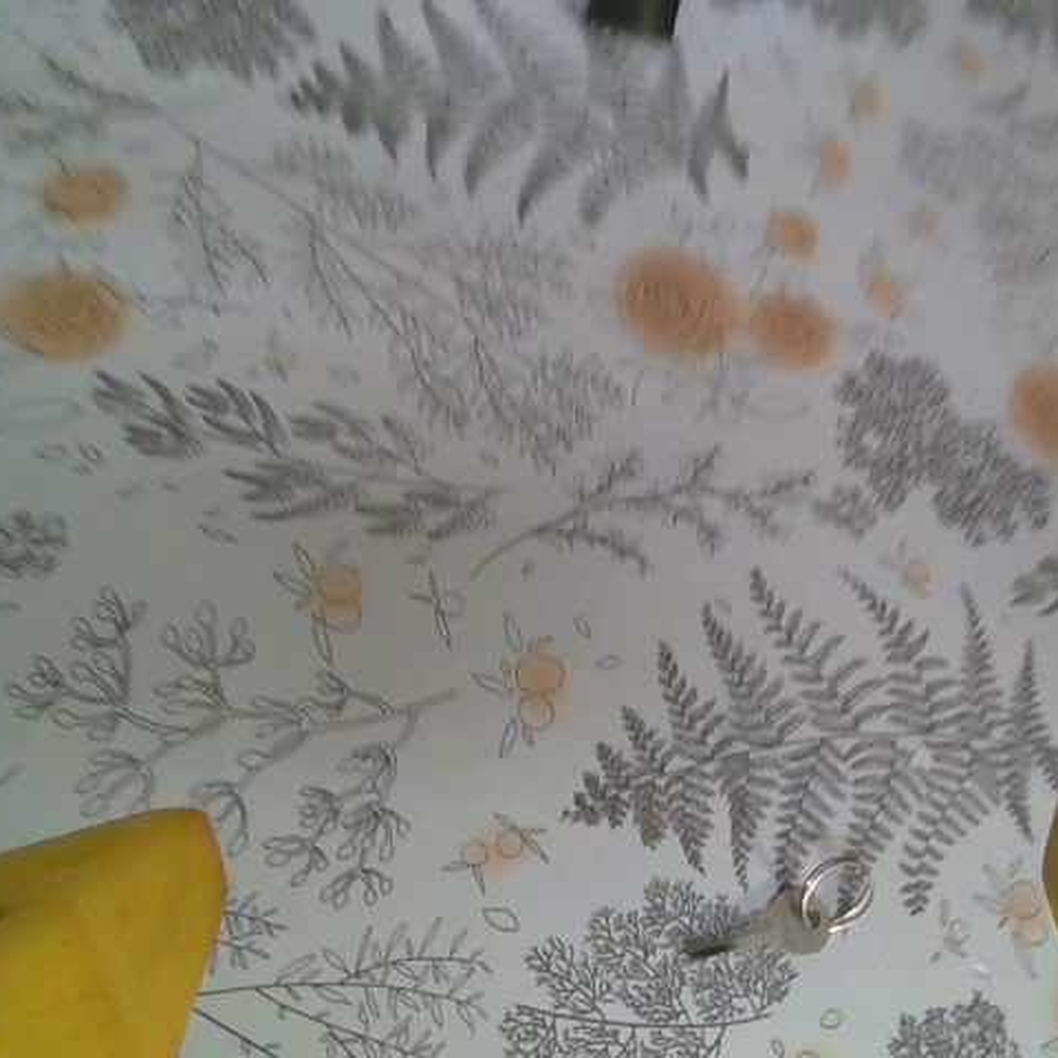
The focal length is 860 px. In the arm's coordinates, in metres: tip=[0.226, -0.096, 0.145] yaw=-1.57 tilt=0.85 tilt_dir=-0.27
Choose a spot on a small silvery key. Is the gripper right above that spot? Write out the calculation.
Small silvery key: pixel (792, 924)
Spot straight below the gripper: (478, 848)
Error right in the picture ≈ 0.083 m
Error up in the picture ≈ -0.020 m
Picture right, in the arm's axes = (cos(yaw), sin(yaw)) = (cos(-1.57), sin(-1.57)) = (0.001, -1.000)
Picture up, in the arm's axes = (-sin(yaw), cos(yaw)) = (1.000, 0.001)
Move = error right × picture right + error up × picture up = 0.083 × (0.001, -1.000) + (-0.020) × (1.000, 0.001) = (-0.020, -0.083) m
New position = tip + move = (0.226, -0.096) + (-0.020, -0.083) = (0.206, -0.179) m
Distance to move = √((-0.020)² + (-0.083)²) = 0.085 m
Lined up (within 0.02 m)? 0.085 ≥ 0.02, so no
